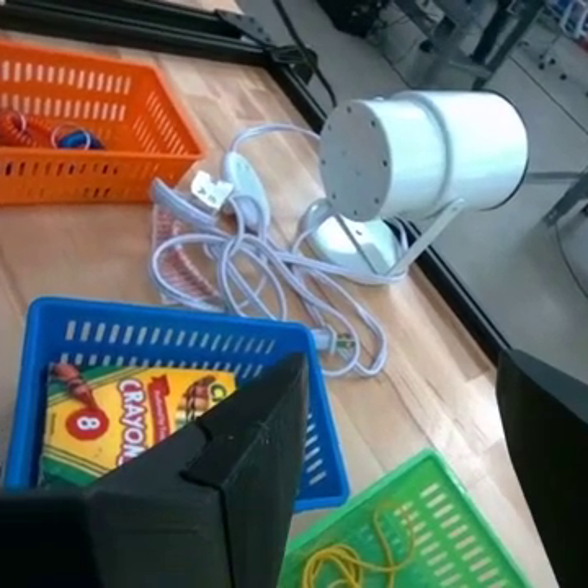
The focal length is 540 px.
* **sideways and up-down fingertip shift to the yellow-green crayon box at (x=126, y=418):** left by 12.9 centimeters; down by 9.5 centimeters
